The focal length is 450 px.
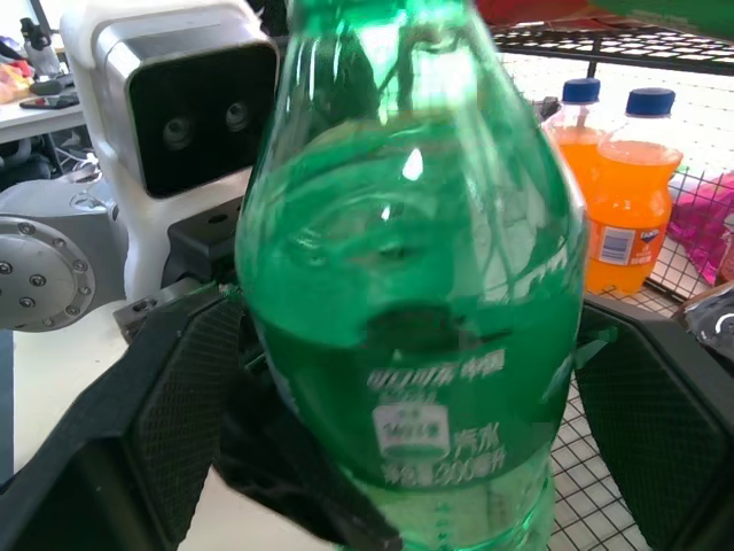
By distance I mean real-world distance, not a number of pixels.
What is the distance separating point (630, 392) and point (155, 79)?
0.367ft

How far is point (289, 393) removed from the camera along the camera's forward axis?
0.275 ft

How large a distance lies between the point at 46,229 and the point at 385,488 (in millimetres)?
169

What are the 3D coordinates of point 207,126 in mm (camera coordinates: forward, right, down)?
(114, -39, -38)

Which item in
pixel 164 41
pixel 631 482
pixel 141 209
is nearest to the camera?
pixel 631 482

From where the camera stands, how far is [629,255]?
330 mm

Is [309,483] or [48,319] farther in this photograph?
[48,319]

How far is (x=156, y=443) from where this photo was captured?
0.060m

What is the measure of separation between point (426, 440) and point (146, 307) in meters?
0.089

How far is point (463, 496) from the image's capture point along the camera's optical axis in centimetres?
8.2

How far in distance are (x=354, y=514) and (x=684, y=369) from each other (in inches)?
2.35

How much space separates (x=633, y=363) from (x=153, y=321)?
77mm

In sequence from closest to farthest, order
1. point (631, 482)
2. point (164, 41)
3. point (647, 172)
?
point (631, 482) → point (164, 41) → point (647, 172)

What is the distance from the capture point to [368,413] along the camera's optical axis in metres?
0.073

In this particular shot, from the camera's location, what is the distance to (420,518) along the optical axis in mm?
84

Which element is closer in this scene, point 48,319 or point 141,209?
point 141,209

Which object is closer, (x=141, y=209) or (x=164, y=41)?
(x=164, y=41)

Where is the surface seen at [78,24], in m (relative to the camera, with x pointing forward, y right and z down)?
(0.098, -0.062, -0.055)

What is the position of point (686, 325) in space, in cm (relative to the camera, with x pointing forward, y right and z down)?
(18.7, 13.5, 2.1)

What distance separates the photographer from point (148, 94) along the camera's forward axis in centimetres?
10.1

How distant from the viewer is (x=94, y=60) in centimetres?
10.1

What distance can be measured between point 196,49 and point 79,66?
0.091ft

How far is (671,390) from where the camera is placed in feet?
0.206
